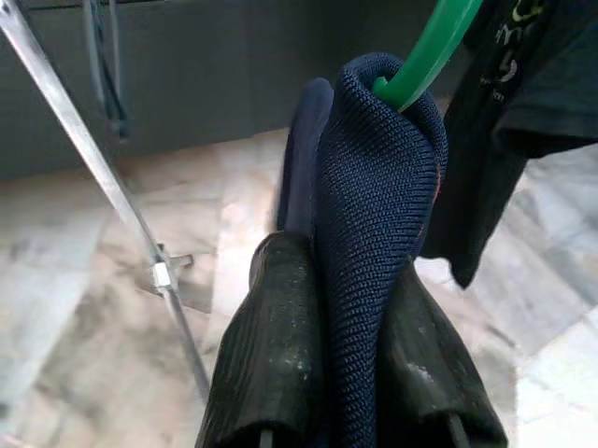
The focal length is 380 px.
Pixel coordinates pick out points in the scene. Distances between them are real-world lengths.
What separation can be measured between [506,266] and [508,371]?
0.262 metres

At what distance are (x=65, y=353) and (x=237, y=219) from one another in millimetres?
469

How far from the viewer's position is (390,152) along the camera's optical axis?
6.5cm

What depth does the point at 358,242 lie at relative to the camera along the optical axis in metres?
0.064

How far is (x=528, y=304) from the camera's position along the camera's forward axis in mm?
861

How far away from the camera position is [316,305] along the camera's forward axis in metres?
0.062

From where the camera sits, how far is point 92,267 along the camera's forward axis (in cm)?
86.9

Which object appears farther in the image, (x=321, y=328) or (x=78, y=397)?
(x=78, y=397)

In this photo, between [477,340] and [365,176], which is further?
[477,340]

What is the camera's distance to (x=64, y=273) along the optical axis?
85.7 centimetres

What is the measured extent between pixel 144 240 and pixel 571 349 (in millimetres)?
884

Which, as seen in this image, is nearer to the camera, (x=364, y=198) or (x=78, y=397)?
(x=364, y=198)

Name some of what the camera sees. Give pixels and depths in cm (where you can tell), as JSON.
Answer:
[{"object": "green hanger hook", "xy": [429, 56]}, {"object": "knit fabric", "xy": [370, 233], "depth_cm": 6.4}]

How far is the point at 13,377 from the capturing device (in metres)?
0.732

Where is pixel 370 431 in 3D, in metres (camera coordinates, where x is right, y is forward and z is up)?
(0.010, 0.056, -0.031)

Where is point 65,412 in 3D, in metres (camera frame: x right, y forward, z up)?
(-0.441, 0.695, -0.353)

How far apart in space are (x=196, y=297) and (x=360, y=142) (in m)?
0.827

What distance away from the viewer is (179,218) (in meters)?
0.965
